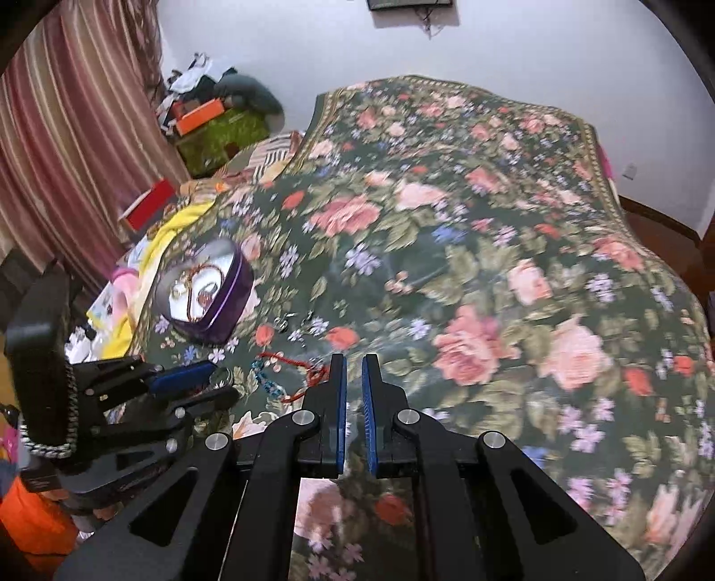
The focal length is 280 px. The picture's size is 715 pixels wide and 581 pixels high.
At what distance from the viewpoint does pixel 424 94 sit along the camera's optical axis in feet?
1.824

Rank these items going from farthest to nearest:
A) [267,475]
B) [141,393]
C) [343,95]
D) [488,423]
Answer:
[343,95]
[141,393]
[488,423]
[267,475]

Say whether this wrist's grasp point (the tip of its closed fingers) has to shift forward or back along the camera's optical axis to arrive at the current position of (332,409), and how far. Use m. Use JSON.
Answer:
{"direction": "back", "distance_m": 0.037}

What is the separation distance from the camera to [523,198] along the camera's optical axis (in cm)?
32.7

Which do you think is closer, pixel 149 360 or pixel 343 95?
pixel 149 360

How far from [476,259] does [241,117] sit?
1.684 meters

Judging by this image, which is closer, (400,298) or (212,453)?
(212,453)

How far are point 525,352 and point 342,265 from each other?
146 millimetres

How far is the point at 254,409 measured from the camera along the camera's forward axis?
17.1 cm

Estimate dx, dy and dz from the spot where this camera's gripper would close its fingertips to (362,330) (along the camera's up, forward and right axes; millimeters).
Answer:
(12, 68, 8)

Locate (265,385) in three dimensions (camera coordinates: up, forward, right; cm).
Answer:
(-6.4, 18.1, -5.9)

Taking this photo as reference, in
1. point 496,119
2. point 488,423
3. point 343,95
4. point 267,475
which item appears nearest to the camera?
point 267,475

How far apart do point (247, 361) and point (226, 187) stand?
0.839 m

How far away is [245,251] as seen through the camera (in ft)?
0.911

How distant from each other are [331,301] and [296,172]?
39.0 cm

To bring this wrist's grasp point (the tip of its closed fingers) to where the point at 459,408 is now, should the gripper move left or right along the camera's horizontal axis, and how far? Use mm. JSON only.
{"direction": "right", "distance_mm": 62}

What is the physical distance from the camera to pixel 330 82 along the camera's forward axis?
1.189 metres

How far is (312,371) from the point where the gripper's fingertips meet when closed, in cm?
6.2

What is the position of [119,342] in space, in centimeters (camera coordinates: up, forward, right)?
(-8.5, 36.9, -42.0)

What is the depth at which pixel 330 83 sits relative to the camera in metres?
1.196

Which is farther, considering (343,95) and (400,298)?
(343,95)

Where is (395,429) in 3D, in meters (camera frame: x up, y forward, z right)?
(-0.042, 0.078, 0.015)

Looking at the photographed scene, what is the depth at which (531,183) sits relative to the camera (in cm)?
39.8

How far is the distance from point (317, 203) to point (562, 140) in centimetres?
61.3

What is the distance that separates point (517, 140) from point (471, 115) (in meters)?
0.123

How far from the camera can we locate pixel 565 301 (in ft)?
0.476

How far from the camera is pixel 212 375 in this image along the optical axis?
0.632 feet
